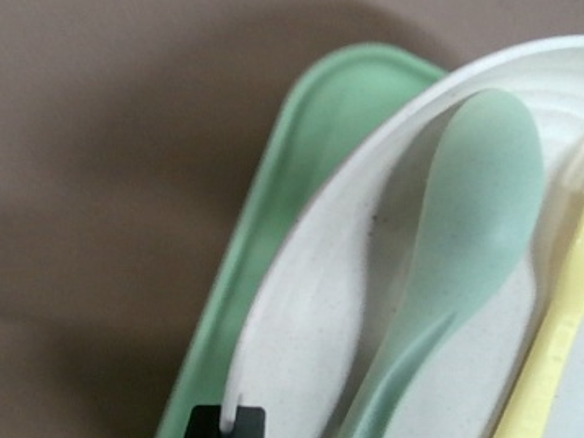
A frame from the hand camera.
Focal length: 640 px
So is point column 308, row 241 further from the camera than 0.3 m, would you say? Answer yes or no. no
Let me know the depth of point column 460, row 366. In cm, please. Somewhere near 20.0 cm.
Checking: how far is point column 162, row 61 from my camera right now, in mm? 213 mm.
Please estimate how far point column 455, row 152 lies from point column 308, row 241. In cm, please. 4.4 cm
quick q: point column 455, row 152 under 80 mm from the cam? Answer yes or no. no
